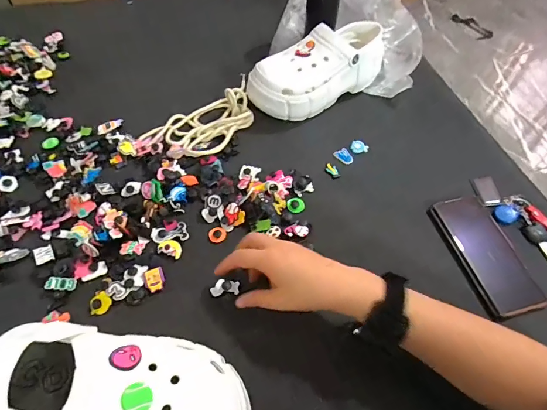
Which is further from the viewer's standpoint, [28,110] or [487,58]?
[487,58]

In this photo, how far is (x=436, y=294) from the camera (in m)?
0.450

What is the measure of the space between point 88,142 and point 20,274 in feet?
0.723

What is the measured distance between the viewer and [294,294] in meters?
0.346

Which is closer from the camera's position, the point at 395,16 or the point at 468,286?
the point at 468,286

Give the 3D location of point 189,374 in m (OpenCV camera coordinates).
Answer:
(-0.073, 0.147, 0.300)

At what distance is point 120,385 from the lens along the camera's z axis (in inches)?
10.79

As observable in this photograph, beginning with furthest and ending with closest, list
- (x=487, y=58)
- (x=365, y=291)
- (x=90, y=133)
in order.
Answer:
(x=487, y=58)
(x=90, y=133)
(x=365, y=291)

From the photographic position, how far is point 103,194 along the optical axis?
480 millimetres

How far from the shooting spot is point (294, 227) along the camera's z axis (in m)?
0.458

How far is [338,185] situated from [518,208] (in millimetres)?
252

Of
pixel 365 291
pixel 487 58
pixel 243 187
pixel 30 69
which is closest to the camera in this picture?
pixel 365 291

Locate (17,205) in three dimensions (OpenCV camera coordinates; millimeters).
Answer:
(-352, 1, 475)

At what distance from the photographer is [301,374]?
0.372 meters

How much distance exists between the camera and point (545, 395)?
28.5 cm

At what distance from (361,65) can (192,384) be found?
525 mm

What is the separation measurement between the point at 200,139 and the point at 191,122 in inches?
1.91

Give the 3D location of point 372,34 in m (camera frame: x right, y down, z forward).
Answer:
(0.171, -0.294, 0.595)

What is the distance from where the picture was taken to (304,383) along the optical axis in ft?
1.213

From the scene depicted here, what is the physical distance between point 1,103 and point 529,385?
798 millimetres

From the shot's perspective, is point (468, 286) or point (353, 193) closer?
point (468, 286)

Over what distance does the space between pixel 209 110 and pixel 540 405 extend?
1.824ft

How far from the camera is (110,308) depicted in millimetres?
399
